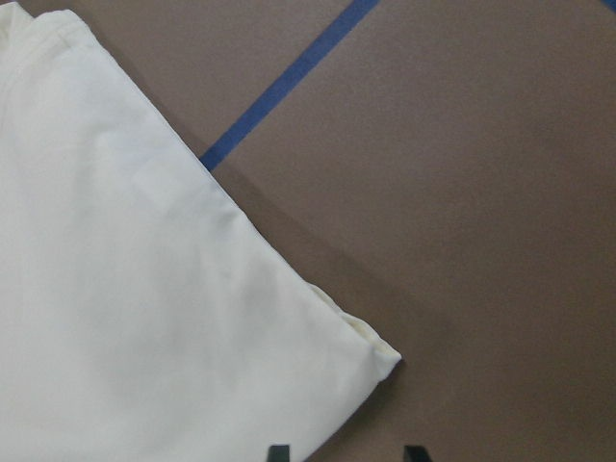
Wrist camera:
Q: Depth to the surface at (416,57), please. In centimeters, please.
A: Approximately 20.3 centimeters.
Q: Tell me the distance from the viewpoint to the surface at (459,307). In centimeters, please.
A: Approximately 18.8 centimeters.
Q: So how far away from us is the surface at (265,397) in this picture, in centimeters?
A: Approximately 20.8 centimeters.
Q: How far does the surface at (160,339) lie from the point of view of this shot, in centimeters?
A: Approximately 22.8 centimeters.
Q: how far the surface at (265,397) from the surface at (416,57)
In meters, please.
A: Approximately 0.172 meters.
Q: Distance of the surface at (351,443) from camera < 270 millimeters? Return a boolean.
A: True
